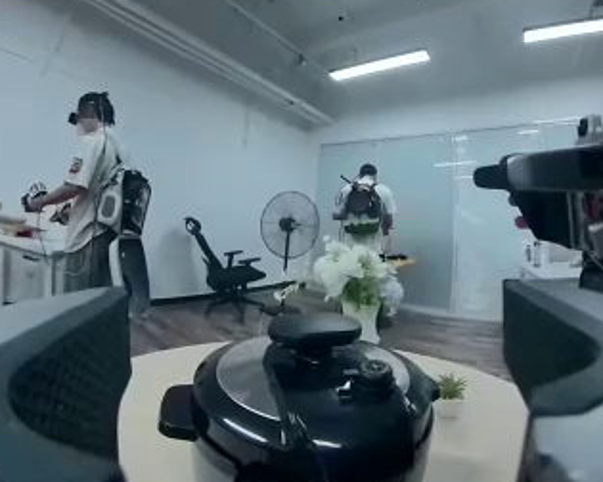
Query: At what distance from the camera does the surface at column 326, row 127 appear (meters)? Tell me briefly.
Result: Roughly 4.61 metres.
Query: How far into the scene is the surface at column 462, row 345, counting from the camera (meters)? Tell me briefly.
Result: Roughly 2.67 metres.
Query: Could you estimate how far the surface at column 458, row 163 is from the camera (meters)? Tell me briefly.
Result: Somewhere near 3.39 metres.
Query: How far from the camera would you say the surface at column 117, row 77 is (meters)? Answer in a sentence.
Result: The surface at column 117, row 77 sits about 2.39 metres away.
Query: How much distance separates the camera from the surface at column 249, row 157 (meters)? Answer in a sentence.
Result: The depth is 3.88 metres.
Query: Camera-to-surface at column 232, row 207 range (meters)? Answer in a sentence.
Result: I'd estimate 3.77 metres.
